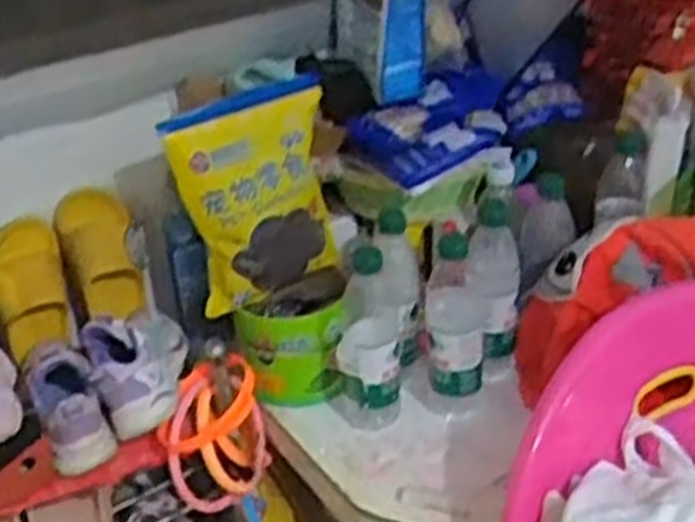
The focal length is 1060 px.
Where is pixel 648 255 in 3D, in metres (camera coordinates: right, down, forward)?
(0.324, -0.006, 1.147)

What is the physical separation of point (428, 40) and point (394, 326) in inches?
13.95

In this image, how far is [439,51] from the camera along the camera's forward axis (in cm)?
129.6

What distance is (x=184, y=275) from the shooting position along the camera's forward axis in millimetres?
1259

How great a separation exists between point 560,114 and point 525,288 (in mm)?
242

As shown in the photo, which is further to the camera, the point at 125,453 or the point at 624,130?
the point at 624,130

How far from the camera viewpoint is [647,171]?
1325 millimetres

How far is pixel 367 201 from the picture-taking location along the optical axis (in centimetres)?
128.4

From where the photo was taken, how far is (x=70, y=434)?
1094 millimetres

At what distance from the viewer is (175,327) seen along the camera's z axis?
1.246 meters

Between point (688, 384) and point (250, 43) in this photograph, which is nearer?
point (688, 384)

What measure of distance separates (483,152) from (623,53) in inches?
11.01

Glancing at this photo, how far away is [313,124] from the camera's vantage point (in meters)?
1.219

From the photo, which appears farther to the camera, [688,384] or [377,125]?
[377,125]

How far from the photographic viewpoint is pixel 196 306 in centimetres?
126.2

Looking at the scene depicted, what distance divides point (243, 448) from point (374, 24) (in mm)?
526

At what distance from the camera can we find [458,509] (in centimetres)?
108.1

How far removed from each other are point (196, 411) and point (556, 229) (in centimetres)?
46.7

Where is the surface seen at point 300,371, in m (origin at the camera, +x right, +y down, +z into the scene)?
(-0.053, 0.125, 1.200)

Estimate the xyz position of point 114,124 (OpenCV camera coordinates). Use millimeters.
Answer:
(-269, -157, 1228)

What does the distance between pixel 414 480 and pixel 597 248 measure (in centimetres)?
31.6
